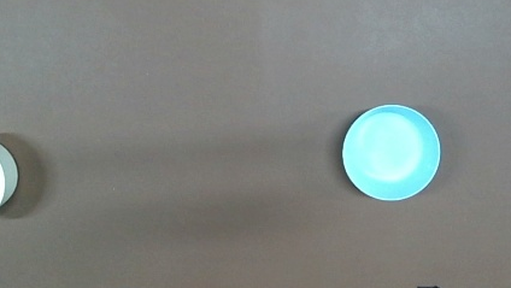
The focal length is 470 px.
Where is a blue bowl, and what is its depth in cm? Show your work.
Location: (392, 148)
Opposite edges: (342, 153), (440, 153)
Size in pixels = 440 - 342 = 98 px
Physical size ≈ 12.1 cm
Distance from the camera = focal length · physical size / size in pixels = 470 · 12.1 / 98 = 58.0 cm
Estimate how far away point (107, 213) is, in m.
0.637
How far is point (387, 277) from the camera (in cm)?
63.5
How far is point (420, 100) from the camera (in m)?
0.606
